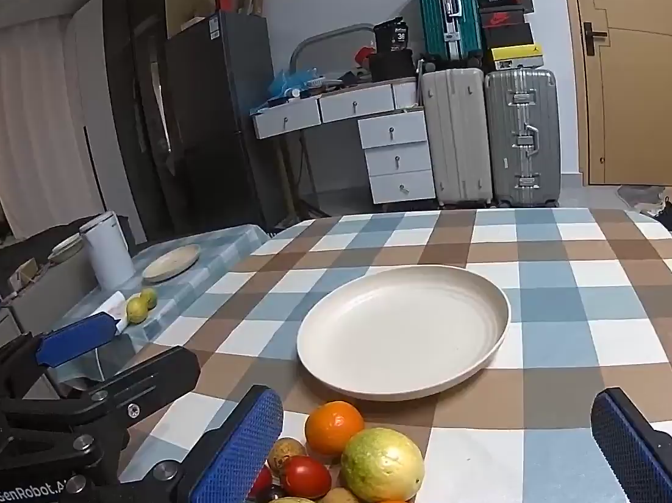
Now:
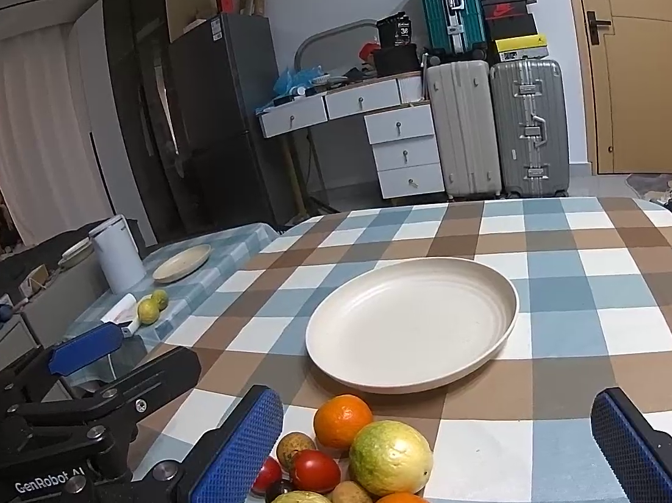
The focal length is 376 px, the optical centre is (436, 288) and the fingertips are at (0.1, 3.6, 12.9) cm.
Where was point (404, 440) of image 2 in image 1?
[396, 448]
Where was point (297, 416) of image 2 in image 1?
[290, 421]
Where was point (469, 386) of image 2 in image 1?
[460, 395]
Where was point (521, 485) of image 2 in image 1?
[512, 494]
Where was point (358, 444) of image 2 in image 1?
[351, 451]
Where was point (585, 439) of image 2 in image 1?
[577, 448]
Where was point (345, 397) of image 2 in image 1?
[336, 404]
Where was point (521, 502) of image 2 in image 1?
out of view
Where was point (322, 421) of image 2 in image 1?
[314, 427]
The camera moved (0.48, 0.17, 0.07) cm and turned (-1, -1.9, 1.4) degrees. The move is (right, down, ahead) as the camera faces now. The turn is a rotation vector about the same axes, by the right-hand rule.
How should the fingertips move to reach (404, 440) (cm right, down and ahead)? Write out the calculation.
In image 1: (396, 448)
Lens distortion: small
Corrected for the turn = (396, 448) rotated by (1, 1.9, -1.4) degrees = (413, 441)
Shift in x = 413 − 404 = 9 px, too small to triangulate
Estimated depth ≈ 22.2 cm
Right of the camera ≈ -2.0 cm
Down from the camera ≈ 9.6 cm
From the fingertips = (right, down, depth) − fingertips = (-2.0, 9.6, 22.2) − (0.1, 3.6, 12.9) = (-2.1, 6.0, 9.3) cm
Is that point where the fingertips would close? no
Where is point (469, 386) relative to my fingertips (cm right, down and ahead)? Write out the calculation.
In image 1: (460, 395)
Lens distortion: small
Corrected for the turn = (460, 395) rotated by (1, 1.9, -1.4) degrees = (475, 387)
Shift in x = 475 − 469 = 6 px, too small to triangulate
Estimated depth ≈ 31.6 cm
Right of the camera ≈ 2.8 cm
Down from the camera ≈ 8.5 cm
From the fingertips = (right, down, depth) − fingertips = (2.8, 8.5, 31.6) − (0.1, 3.6, 12.9) = (2.7, 4.9, 18.7) cm
Is that point where the fingertips would close? no
